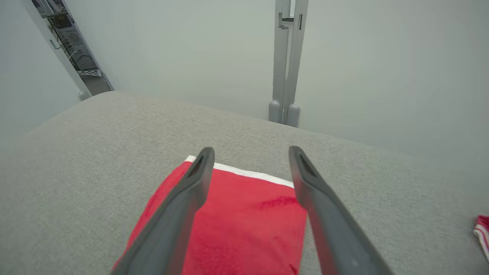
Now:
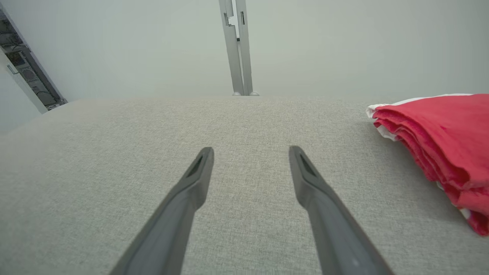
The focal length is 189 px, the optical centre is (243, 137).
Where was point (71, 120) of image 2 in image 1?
[100, 128]
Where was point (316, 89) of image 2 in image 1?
[370, 116]
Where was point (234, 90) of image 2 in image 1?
[273, 97]
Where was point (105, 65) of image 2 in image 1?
[143, 47]
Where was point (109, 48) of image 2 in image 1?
[148, 31]
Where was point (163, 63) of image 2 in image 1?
[201, 55]
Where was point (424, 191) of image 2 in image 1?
out of view
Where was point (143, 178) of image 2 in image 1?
hidden
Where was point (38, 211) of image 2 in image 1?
[56, 261]
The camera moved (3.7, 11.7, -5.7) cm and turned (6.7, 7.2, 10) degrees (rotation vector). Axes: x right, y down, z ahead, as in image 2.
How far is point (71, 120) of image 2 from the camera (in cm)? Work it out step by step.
Same point in image 1: (100, 128)
Lens distortion: too large to triangulate
Depth by eye ≈ 40.3 cm
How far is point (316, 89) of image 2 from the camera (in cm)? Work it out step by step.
Same point in image 1: (370, 116)
Lens distortion: small
With the camera's turn undone = (370, 116) rotated by (-6.7, -7.2, -10) degrees = (334, 121)
Disparity in y = 121 − 89 = 32 px
Pixels from centre = 121 − 137 = -16 px
Depth = (focal length × move down − pixels from centre × move ahead) ÷ disparity = (189 × 11.7 − (-16) × (-5.7)) ÷ 32 = (2211.3 − 91.2) ÷ 32 = 2120.1 ÷ 32 = 66.3 cm
